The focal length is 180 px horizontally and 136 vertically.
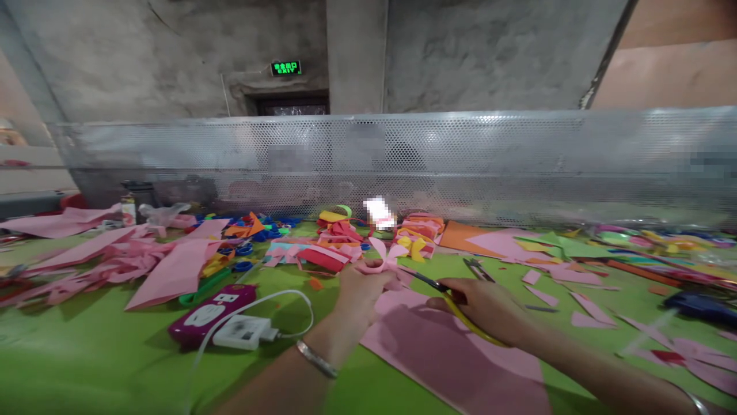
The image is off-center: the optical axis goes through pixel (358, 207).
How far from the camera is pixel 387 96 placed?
6.462 ft

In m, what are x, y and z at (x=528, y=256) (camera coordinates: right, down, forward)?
(0.444, 0.169, 0.474)

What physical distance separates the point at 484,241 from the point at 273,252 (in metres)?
0.62

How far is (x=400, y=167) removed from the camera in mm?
1144

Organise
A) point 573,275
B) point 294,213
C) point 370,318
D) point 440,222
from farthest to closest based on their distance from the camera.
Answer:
point 294,213, point 440,222, point 573,275, point 370,318

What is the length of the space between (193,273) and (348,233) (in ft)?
1.13

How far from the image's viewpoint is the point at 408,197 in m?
1.06

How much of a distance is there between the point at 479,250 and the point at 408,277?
346 mm

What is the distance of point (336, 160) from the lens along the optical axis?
1.31 metres

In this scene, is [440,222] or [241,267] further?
[440,222]

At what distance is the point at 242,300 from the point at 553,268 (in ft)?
2.12

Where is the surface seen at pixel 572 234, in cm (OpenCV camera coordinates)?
(74.9, 12.4, 63.2)

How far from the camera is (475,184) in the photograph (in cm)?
125.8

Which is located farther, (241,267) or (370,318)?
(241,267)

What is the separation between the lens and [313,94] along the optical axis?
79.58 inches

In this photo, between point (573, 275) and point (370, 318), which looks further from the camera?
point (573, 275)

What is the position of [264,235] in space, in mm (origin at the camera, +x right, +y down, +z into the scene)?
(-299, 118, 579)

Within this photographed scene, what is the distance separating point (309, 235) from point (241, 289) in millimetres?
324

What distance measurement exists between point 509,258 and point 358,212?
0.51 meters

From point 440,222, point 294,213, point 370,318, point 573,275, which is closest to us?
point 370,318

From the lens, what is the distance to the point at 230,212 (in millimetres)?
831

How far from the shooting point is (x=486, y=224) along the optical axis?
738 mm

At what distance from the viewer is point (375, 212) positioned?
653mm
